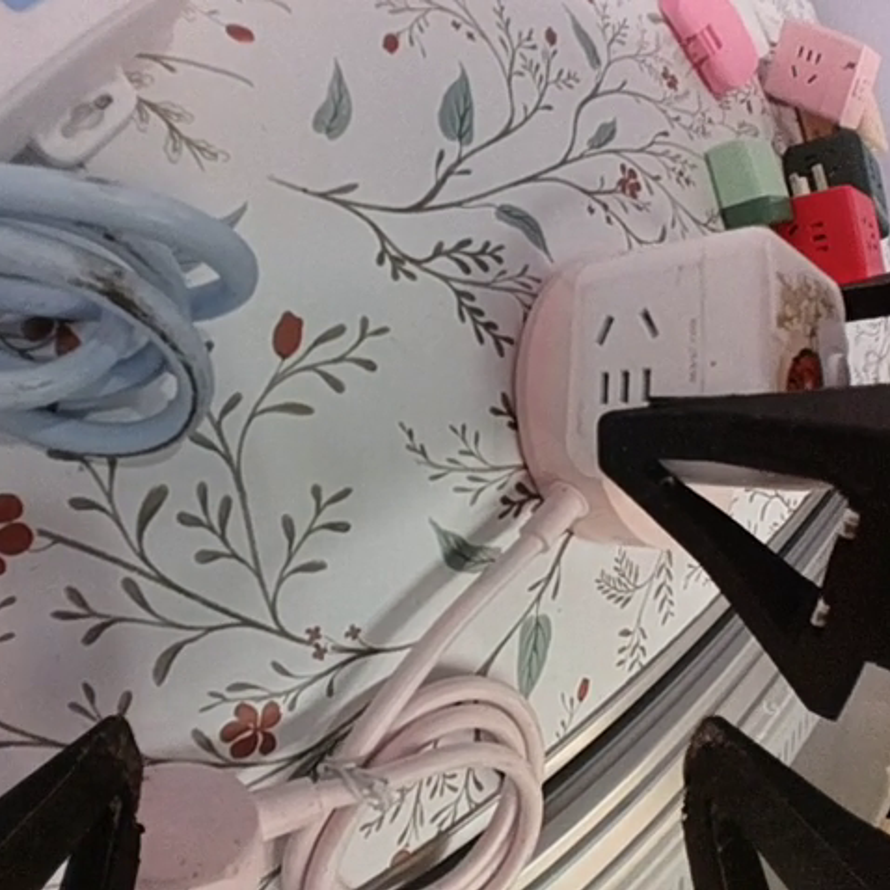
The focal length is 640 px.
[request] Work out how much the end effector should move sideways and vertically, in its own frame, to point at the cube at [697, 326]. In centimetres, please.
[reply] Shift 6.4 cm to the right and 5.4 cm up.
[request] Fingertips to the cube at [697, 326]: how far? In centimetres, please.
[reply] About 10.8 cm straight-line.
